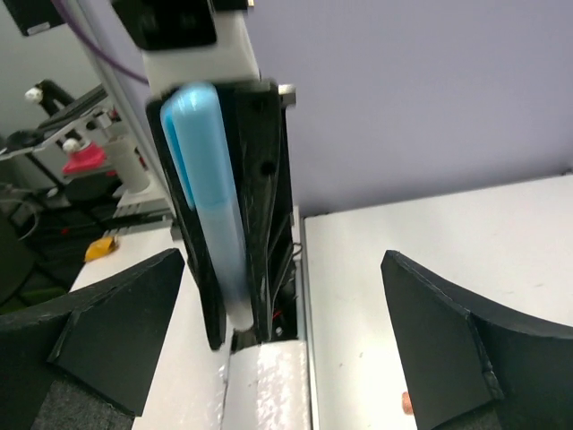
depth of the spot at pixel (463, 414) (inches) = 3.1
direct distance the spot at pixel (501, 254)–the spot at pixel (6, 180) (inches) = 114.1
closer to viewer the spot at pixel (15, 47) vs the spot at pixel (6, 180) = spot at pixel (15, 47)
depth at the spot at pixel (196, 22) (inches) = 6.6
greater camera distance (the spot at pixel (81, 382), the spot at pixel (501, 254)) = spot at pixel (501, 254)
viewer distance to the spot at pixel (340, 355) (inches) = 24.7
